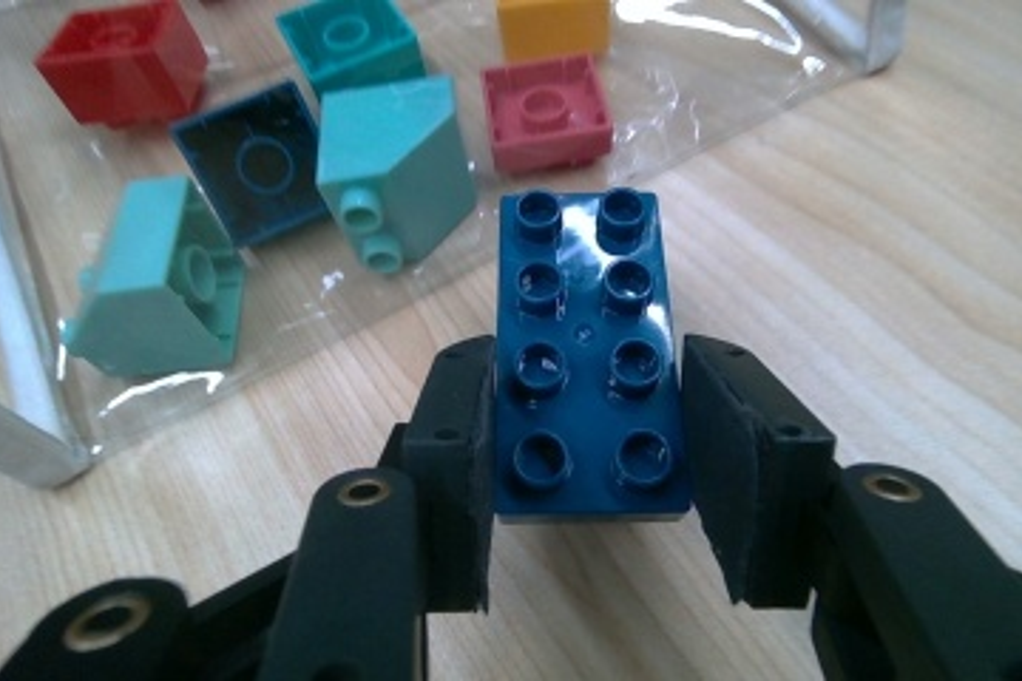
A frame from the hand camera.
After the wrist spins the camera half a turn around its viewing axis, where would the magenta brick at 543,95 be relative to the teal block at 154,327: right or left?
left
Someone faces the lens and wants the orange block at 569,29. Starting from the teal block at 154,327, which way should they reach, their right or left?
left
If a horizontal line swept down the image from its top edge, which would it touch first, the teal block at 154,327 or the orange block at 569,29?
the orange block
